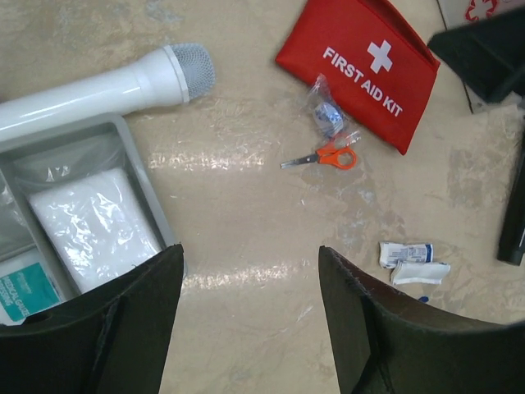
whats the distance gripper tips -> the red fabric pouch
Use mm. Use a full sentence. The straight-line distance between the gripper tips and the red fabric pouch is 291 mm.
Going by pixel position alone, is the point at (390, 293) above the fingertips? No.
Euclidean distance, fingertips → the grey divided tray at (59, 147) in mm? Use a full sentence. The gap from the gripper tips to the grey divided tray at (59, 147) is around 198 mm.
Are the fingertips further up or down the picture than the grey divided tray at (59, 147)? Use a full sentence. The fingertips are further down in the picture.
